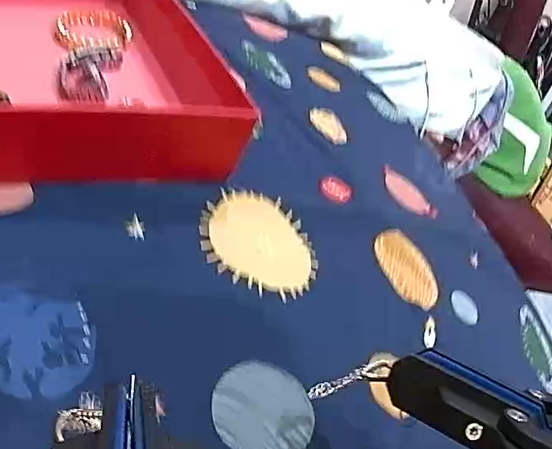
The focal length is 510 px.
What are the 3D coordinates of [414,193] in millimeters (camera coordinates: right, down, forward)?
(112, -26, 401)

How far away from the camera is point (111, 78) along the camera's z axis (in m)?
0.325

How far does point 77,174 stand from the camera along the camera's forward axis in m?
0.241

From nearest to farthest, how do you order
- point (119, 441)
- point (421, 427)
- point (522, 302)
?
point (119, 441)
point (421, 427)
point (522, 302)

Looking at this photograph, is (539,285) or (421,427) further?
(539,285)

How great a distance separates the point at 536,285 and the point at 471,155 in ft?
1.466

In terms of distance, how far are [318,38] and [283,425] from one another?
454mm

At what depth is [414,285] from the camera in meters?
0.318

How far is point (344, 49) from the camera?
23.06 inches

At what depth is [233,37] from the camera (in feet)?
1.461

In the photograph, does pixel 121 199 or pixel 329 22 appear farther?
pixel 329 22

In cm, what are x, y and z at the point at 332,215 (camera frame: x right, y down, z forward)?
(3.6, -0.6, 32.5)

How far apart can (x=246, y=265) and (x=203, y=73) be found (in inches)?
5.16

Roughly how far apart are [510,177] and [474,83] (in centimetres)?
58.3

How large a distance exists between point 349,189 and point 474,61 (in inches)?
21.85

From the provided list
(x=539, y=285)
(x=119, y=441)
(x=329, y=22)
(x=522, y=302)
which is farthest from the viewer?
(x=539, y=285)

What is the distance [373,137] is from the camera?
0.436m

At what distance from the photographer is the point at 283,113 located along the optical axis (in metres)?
0.388

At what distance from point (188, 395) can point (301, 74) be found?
33.5 centimetres

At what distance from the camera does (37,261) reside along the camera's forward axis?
206 mm

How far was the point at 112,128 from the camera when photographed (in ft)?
0.752

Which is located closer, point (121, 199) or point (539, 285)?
point (121, 199)

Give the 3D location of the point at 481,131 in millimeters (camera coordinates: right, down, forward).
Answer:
(393, -173, 899)
